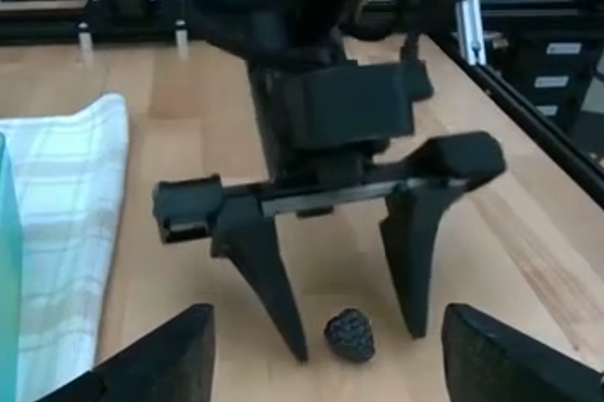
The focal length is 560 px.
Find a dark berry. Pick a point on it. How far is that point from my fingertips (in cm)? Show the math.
Where the fingertips would meet: at (332, 333), depth ≈ 11.0 cm
Dark berry: at (351, 334), depth ≈ 27.8 cm
Forward = object depth - fingertip depth = 27.8 - 11.0 = 16.8 cm
Right of the fingertips ≈ 2.5 cm
Down from the fingertips ≈ 3.0 cm
Straight-line distance = √(forward² + right² + down²) = √(16.8² + 2.5² + 3.0²) = 17.2 cm
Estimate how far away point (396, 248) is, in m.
0.31
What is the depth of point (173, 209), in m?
0.26
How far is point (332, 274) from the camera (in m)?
0.33
